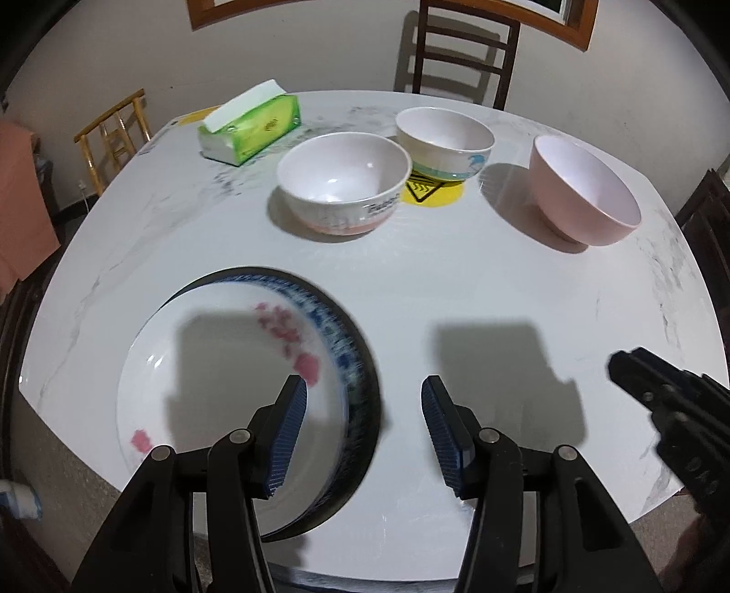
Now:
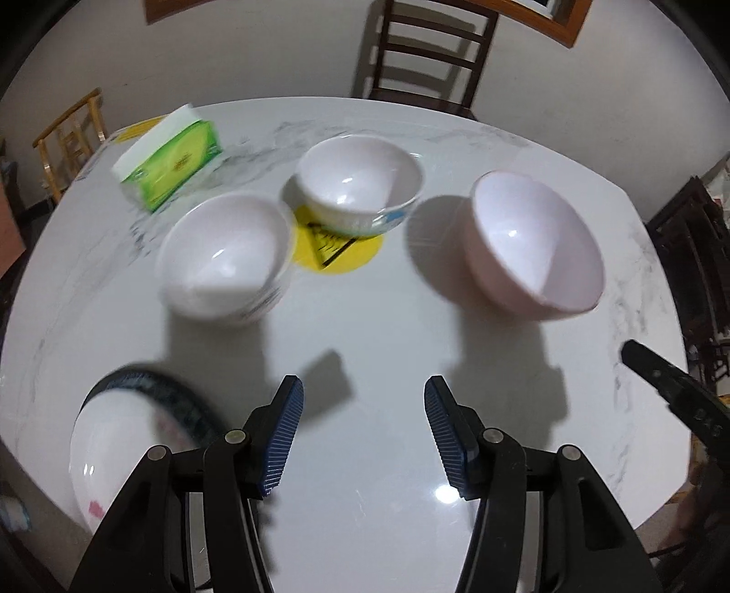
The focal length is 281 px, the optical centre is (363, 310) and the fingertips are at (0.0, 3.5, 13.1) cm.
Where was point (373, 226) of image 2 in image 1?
[463, 167]
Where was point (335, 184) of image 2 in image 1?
[428, 135]
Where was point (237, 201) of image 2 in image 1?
[349, 139]
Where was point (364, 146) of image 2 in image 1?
[442, 115]
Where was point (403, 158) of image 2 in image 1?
[475, 125]
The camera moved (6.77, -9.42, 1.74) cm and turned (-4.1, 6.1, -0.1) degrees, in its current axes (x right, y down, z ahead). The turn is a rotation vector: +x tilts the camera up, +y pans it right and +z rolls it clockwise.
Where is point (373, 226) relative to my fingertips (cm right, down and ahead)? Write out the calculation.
In image 1: (463, 167)
Lens distortion: too large to triangulate
Estimated depth: about 23.1 cm
Right of the camera = (x - centre x) * depth / focal length = (373 - 363) * 23.1 / 281 = 0.8 cm
Down from the camera = (y - centre y) * depth / focal length = (226 - 310) * 23.1 / 281 = -6.9 cm
From the fingertips = (right, down, depth) - fingertips = (0.8, -6.9, 23.1) - (0.0, 3.5, 13.1) = (0.8, -10.4, 10.0) cm
Between the fingers? no
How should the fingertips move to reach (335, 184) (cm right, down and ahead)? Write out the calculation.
In image 1: (428, 135)
Lens distortion: too large to triangulate
Estimated depth: about 27.8 cm
Right of the camera: about -3.0 cm
Down from the camera: about -13.4 cm
From the fingertips = (right, down, depth) - fingertips = (-3.0, -13.4, 27.8) - (0.0, 3.5, 13.1) = (-3.0, -16.9, 14.7) cm
Between the fingers? no
